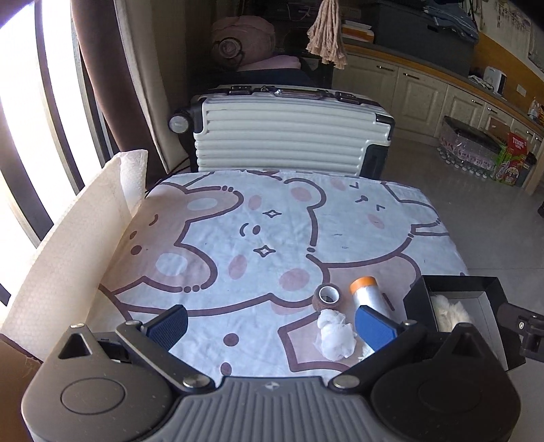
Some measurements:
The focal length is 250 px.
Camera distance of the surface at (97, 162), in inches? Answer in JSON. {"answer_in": 20.5}
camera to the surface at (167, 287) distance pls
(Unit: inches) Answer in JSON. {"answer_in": 15.4}
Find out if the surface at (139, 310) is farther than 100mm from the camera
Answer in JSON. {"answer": true}
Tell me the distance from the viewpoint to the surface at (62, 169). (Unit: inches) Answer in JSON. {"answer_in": 15.5}
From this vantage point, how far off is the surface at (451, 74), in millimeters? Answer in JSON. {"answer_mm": 920}
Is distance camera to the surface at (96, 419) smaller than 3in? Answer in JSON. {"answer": true}
